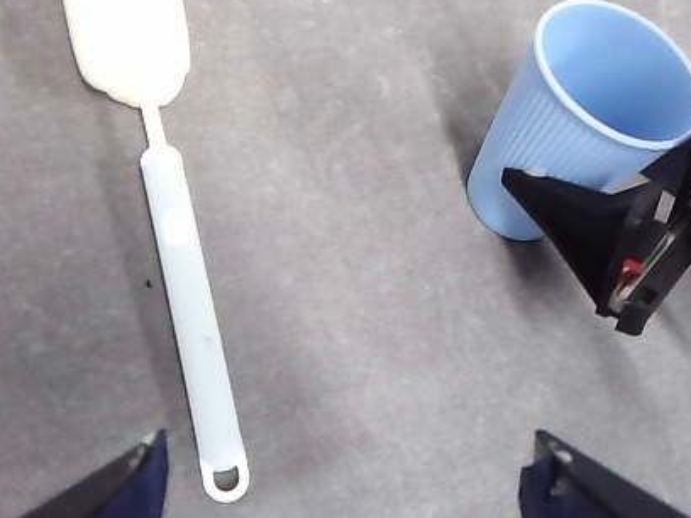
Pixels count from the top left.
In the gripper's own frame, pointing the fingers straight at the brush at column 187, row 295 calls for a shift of 0.074 m to the left and 0.046 m down.
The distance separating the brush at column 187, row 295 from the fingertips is 0.235 m.
